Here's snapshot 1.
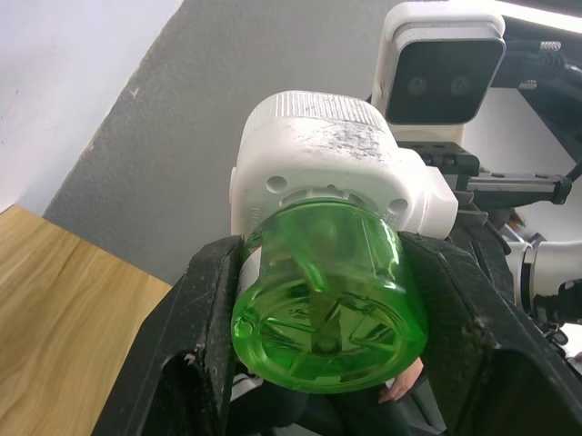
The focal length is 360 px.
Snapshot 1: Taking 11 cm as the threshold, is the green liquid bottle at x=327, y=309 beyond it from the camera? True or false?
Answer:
False.
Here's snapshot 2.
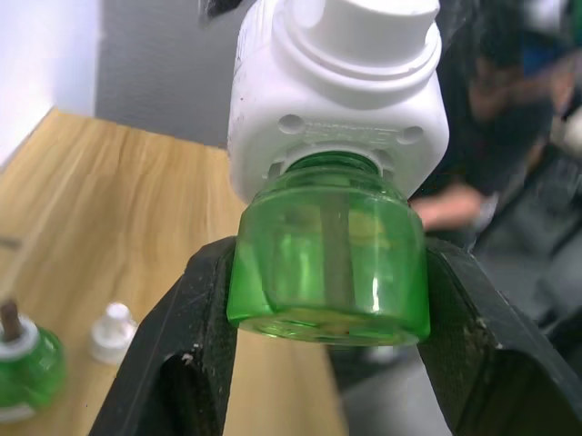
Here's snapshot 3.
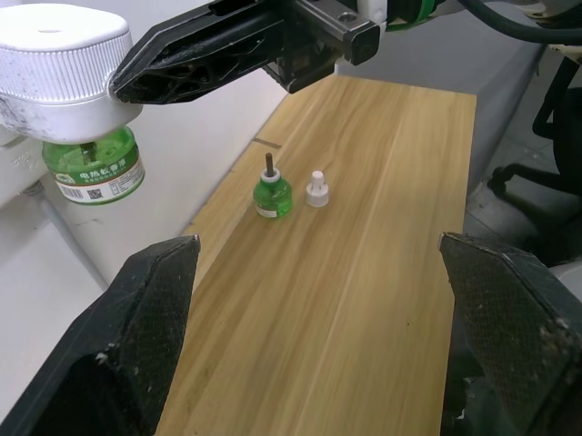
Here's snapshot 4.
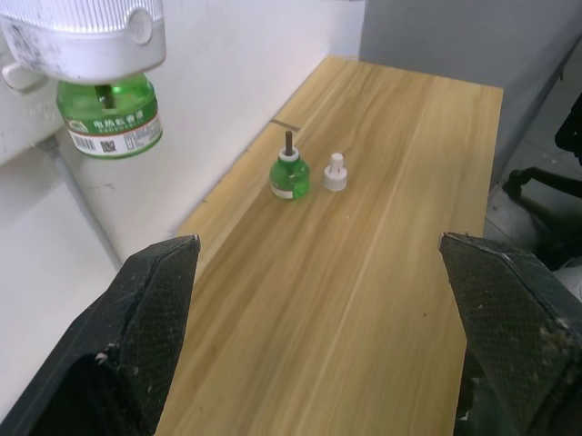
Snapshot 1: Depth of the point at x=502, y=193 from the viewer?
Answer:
~18.2 cm.
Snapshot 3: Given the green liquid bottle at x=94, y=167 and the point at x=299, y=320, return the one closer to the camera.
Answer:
The green liquid bottle at x=94, y=167.
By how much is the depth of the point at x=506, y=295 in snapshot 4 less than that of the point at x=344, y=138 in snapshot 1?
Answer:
2.2 cm.
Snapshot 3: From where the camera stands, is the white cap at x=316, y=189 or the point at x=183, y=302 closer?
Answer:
The point at x=183, y=302.
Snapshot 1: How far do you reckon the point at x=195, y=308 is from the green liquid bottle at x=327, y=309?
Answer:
~2.6 cm.
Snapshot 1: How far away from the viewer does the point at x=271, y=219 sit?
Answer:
~8.9 cm.
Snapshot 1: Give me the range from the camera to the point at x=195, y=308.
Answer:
~6.5 cm.
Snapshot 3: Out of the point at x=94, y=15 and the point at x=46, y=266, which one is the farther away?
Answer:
The point at x=46, y=266.
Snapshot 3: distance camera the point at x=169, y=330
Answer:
~7.6 cm.
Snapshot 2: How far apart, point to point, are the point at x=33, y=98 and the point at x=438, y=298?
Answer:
~43.5 cm.
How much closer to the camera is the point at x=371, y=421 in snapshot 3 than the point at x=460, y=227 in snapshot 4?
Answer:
10.0 cm.
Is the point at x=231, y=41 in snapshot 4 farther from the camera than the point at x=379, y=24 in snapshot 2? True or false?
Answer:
True.
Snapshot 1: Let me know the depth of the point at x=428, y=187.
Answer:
~11.1 cm.
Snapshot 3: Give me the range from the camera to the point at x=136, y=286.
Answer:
~6.8 cm.
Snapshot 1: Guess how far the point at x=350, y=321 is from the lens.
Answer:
~7.5 cm.
